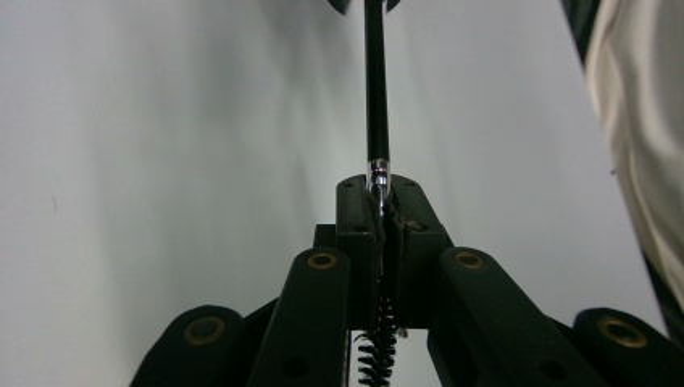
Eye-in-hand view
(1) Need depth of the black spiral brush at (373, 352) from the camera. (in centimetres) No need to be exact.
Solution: Roughly 9 centimetres from the viewpoint.
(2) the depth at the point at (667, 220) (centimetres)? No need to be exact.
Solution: Its depth is about 21 centimetres.
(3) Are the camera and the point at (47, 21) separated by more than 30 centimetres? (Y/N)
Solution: N.
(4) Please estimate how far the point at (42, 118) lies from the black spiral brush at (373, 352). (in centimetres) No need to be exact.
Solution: ~21 centimetres
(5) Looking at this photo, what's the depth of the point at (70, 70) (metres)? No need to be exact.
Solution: 0.19 metres.
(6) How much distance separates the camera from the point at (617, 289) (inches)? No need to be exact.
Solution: I'd say 7 inches.
